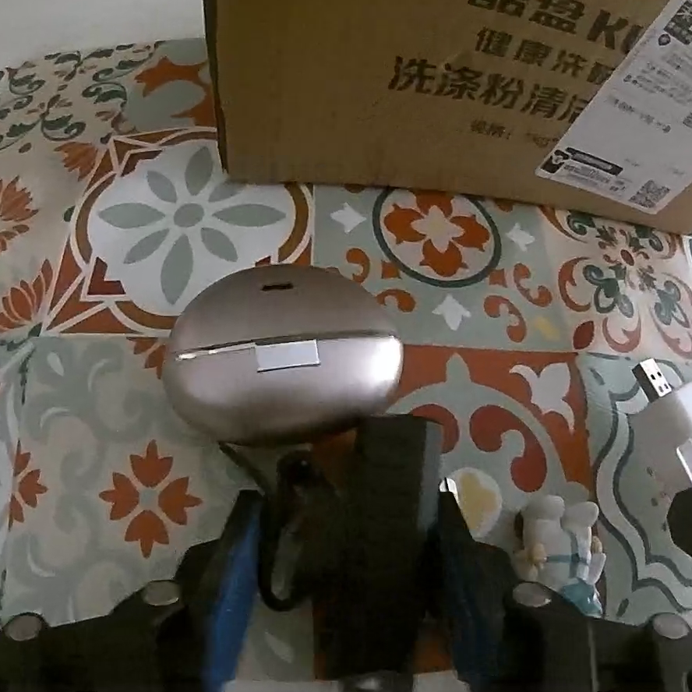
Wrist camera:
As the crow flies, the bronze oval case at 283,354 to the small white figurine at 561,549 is 9 cm.
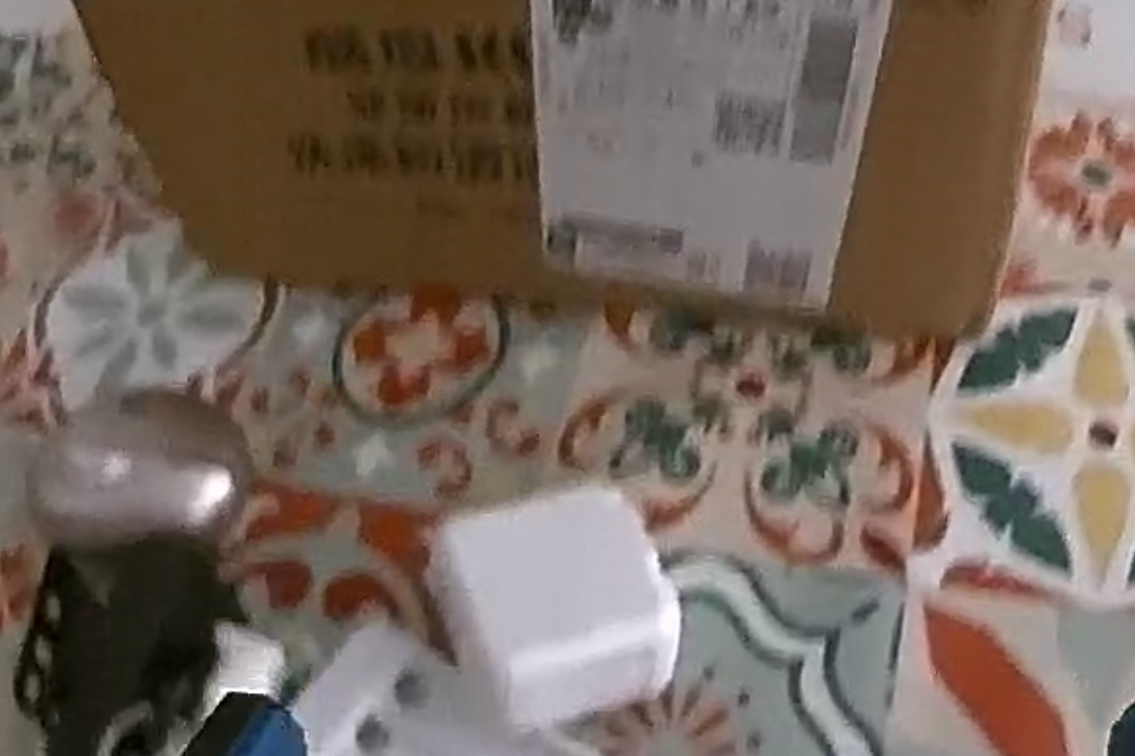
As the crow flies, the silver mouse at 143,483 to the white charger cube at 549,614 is 11 cm.
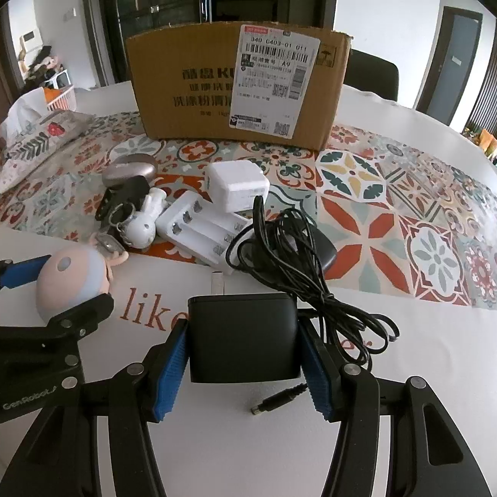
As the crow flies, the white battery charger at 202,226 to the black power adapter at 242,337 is 11 cm.
